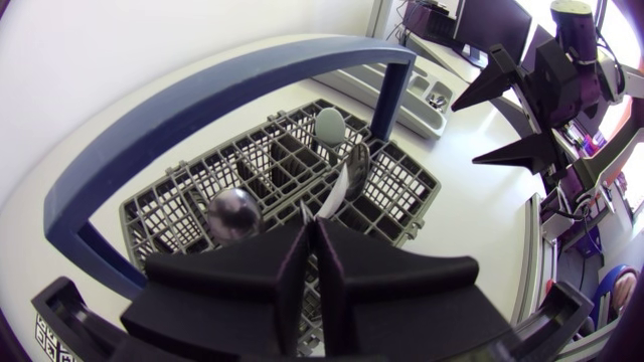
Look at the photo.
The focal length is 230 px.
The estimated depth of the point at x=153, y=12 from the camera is 35.7 centimeters.
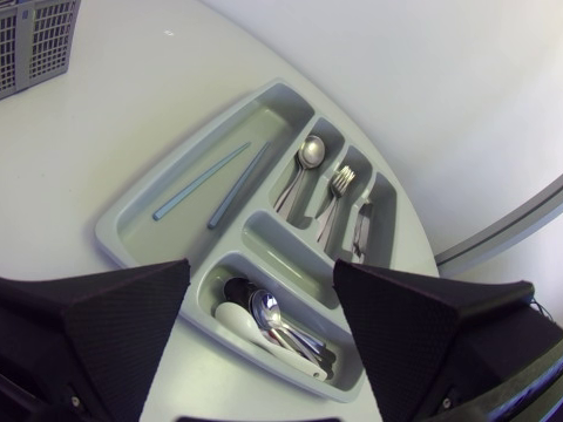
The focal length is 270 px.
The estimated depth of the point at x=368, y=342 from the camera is 8.0 centimeters.
